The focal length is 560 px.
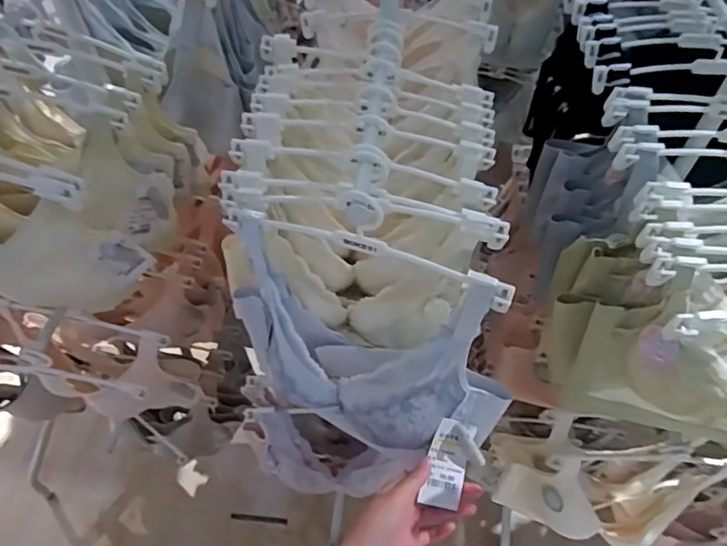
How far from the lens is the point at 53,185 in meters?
0.511

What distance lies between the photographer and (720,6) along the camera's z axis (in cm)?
66.0

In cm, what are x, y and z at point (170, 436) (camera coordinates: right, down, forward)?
(-38.5, 32.5, 112.5)

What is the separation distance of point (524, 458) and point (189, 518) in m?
0.999

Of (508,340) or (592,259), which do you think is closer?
(592,259)

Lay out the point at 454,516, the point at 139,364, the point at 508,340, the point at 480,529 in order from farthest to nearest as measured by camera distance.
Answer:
the point at 480,529 → the point at 508,340 → the point at 139,364 → the point at 454,516

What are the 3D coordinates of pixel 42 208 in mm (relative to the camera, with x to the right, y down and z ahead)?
(-313, -63, 550)

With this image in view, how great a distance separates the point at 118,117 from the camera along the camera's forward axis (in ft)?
1.946

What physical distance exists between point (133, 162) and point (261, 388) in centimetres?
33.7

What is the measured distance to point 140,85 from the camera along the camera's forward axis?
0.642 meters

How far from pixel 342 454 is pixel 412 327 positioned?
1.227 ft

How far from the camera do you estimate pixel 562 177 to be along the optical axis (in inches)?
28.19

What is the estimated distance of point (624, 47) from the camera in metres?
0.720

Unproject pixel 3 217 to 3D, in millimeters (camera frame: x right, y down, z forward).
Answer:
(-433, -67, 679)

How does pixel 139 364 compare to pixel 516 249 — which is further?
pixel 516 249

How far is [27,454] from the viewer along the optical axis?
4.824 ft

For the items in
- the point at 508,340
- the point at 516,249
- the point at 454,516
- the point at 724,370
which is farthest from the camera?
the point at 516,249

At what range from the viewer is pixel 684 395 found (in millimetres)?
535

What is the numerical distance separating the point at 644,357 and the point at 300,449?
1.488 ft

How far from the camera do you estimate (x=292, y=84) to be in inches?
25.76

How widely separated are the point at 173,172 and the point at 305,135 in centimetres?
19.5

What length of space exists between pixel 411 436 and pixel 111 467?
48.09 inches

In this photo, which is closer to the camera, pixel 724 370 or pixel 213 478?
pixel 724 370
